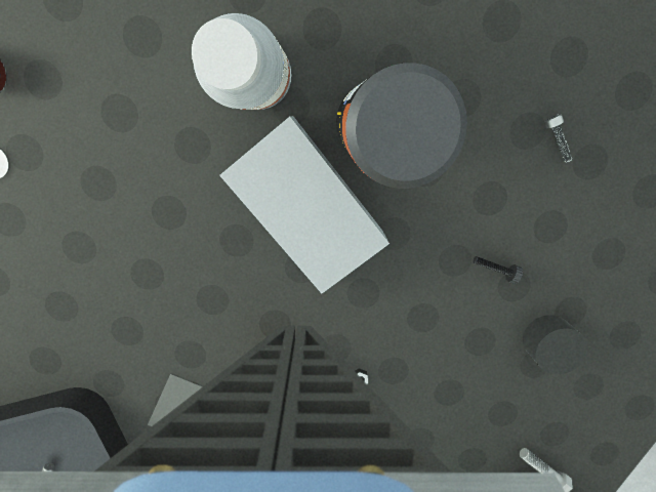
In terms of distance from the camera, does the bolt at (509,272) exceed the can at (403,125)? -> yes
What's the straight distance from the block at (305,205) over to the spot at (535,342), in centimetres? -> 21.3 centimetres
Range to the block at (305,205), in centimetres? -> 29.8 centimetres
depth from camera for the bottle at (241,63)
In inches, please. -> 8.0 inches
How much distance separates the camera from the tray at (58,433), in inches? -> 15.2 inches
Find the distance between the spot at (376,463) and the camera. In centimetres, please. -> 8.8 centimetres
